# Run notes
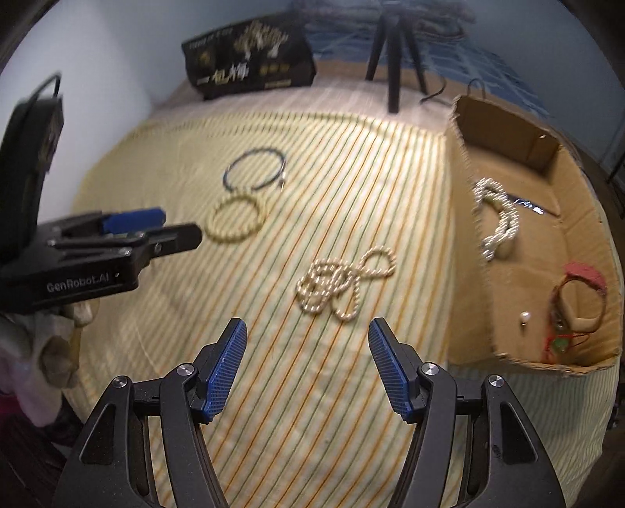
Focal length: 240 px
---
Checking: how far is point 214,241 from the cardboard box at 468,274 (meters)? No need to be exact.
Just about 0.20 meters.
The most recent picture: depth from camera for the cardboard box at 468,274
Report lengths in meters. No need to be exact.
I'd estimate 0.12 meters.
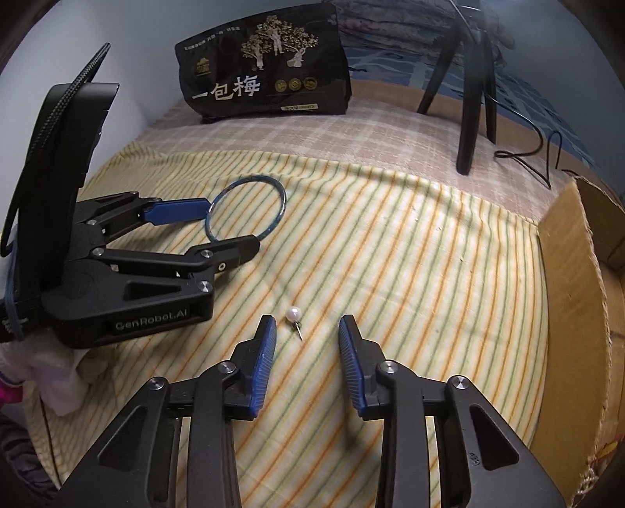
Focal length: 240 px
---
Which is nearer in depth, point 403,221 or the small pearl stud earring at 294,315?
Should be the small pearl stud earring at 294,315.
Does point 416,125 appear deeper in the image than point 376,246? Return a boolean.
True
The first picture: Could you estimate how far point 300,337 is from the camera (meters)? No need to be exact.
Around 0.16 meters.
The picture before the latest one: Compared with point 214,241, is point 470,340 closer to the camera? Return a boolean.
True
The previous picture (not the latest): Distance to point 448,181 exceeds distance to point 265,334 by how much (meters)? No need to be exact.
Estimated 0.04 meters.
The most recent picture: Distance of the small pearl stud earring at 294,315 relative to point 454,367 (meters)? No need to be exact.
I get 0.09 meters.
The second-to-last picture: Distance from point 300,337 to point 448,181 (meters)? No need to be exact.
That's roughly 0.20 meters.
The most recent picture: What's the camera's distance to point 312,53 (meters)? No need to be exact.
That's 0.20 meters.
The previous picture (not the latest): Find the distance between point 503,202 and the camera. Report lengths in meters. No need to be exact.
Estimated at 0.16 meters.
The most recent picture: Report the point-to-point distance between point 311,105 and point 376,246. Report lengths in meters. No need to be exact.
0.21 meters or so.
